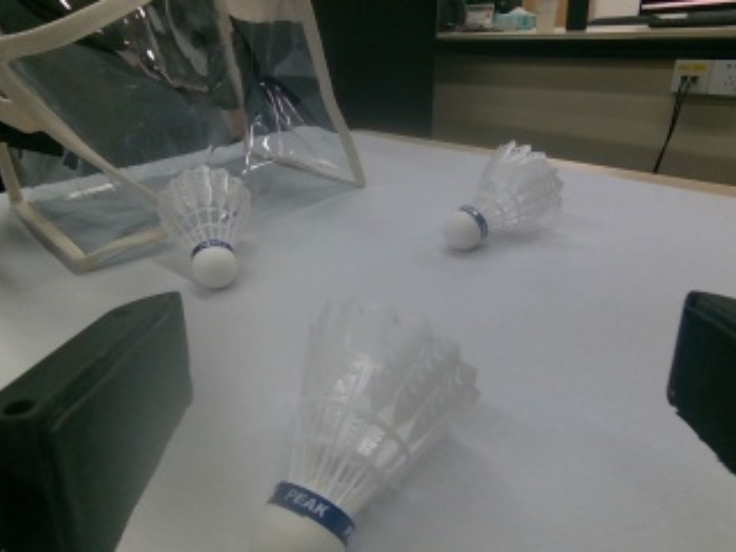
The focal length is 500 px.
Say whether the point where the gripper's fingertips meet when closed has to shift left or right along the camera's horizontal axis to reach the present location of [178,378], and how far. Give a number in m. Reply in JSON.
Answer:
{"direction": "left", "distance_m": 0.045}

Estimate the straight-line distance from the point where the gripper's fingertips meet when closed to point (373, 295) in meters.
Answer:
0.171

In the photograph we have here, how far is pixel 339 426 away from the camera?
0.146m

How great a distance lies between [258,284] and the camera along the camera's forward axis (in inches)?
12.00

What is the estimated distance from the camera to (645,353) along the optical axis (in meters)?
0.218

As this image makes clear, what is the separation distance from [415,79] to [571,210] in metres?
0.980

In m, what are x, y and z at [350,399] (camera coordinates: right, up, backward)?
(-0.005, -0.037, -0.149)

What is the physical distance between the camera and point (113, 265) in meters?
0.344

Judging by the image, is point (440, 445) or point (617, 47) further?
point (617, 47)

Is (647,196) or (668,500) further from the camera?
(647,196)

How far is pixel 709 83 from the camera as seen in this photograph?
1.241 metres

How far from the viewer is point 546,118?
5.210 ft

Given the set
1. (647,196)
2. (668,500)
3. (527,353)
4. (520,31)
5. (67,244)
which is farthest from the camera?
(520,31)

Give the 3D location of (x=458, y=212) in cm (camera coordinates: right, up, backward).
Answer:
(5.9, 4.1, -32.0)

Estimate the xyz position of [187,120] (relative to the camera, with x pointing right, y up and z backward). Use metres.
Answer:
(-0.145, 0.125, -0.407)

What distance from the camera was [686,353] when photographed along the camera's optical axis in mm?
81

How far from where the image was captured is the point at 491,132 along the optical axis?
5.744 feet

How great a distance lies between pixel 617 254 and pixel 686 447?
6.25 inches

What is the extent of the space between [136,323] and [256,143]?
0.419 metres

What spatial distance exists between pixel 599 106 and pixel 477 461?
1548mm

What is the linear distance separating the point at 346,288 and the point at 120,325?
8.59 inches

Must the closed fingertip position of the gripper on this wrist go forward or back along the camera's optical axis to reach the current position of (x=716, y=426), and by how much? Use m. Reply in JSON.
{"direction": "back", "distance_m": 0.036}

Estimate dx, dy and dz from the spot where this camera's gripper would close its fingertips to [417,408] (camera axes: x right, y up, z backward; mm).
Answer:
(3, -34, -40)

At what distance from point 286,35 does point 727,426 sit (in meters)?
0.395

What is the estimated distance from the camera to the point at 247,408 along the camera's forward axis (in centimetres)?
20.7

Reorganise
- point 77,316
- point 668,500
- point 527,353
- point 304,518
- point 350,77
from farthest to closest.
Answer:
1. point 350,77
2. point 77,316
3. point 527,353
4. point 668,500
5. point 304,518
